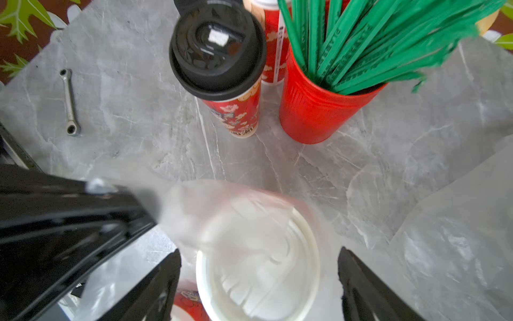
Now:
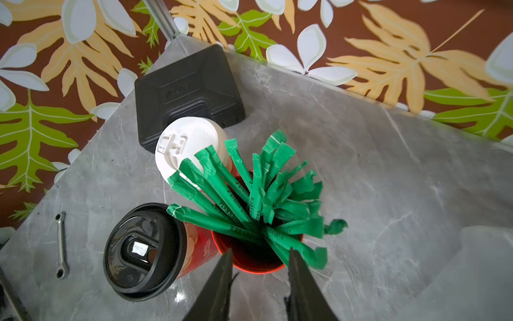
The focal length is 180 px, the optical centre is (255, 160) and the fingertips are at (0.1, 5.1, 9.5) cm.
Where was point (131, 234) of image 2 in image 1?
[208, 22]
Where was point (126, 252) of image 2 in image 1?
[201, 36]
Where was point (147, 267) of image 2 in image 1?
[227, 57]
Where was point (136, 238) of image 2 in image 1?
[214, 27]
